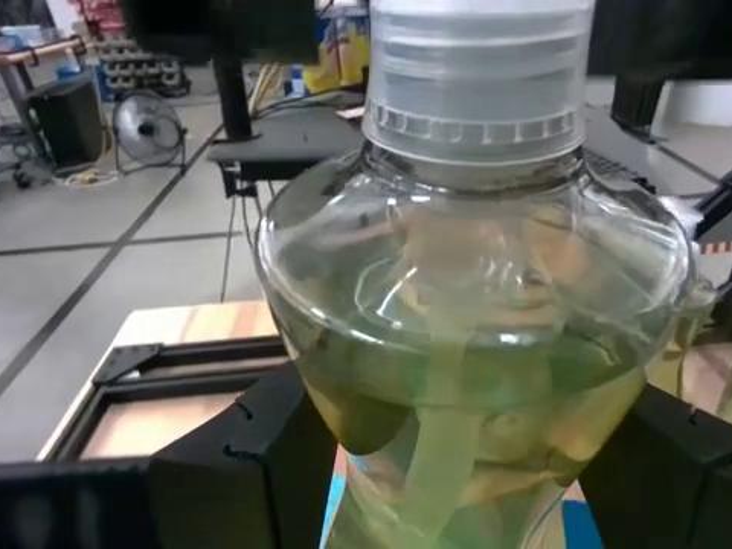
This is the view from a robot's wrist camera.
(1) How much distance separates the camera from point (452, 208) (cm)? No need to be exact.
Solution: 6 cm
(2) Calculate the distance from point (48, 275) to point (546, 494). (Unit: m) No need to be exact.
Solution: 2.92 m
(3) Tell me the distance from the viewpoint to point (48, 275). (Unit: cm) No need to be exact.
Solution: 254 cm
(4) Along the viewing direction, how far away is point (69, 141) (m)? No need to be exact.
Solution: 3.57 m
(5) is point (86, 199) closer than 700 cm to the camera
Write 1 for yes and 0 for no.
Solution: 1
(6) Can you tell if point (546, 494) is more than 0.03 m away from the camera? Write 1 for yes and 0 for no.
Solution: 1
